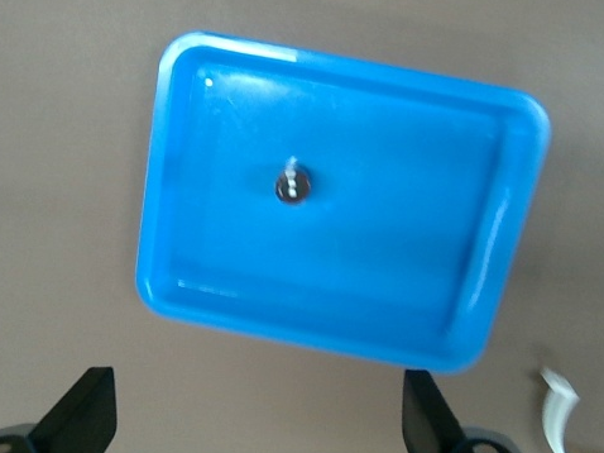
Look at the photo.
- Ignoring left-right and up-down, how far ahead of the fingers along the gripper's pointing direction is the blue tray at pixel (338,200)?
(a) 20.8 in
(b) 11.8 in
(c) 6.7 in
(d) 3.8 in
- b
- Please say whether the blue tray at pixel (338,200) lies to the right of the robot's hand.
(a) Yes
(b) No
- a
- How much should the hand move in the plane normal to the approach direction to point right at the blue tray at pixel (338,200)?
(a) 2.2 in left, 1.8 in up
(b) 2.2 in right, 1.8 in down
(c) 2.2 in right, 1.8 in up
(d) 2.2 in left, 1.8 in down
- c
